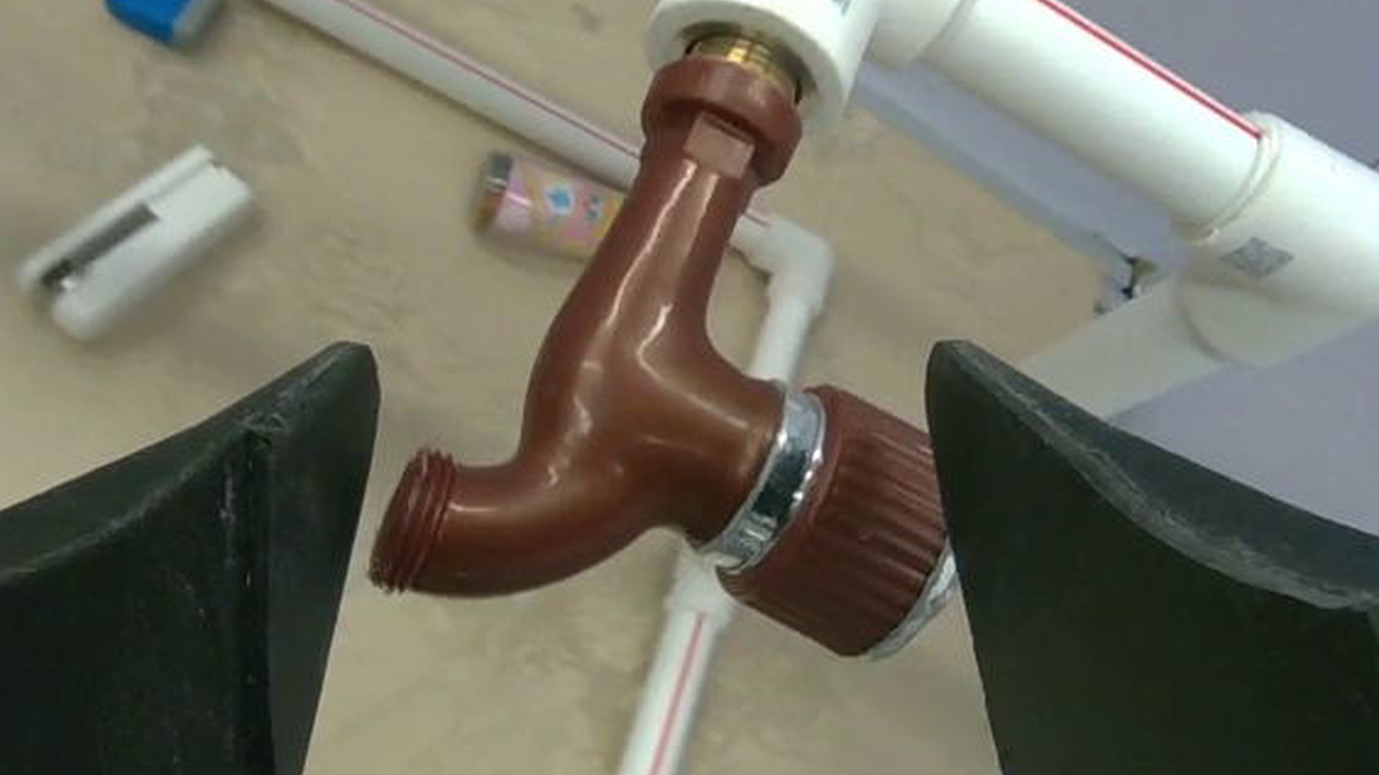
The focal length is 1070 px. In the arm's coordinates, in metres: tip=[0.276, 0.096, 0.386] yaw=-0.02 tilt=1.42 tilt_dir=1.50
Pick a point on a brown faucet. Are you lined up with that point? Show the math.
Brown faucet: pixel (661, 446)
Going straight down, the gripper lands at: (634, 382)
Error right in the image ≈ 0.004 m
Error up in the image ≈ -0.009 m
Image right, in the arm's axes = (cos(yaw), sin(yaw)) = (cos(-0.02), sin(-0.02)) = (1.000, -0.020)
Image up, in the arm's axes = (-sin(yaw), cos(yaw)) = (0.020, 1.000)
Move = error right × image right + error up × image up = 0.004 × (1.000, -0.020) + (-0.009) × (0.020, 1.000) = (0.004, -0.009) m
Target = tip + move = (0.276, 0.096) + (0.004, -0.009) = (0.280, 0.087) m
Distance to move = √(0.004² + (-0.009)²) = 0.010 m
Lined up (within 0.02 m)? 0.010 < 0.02, so yes
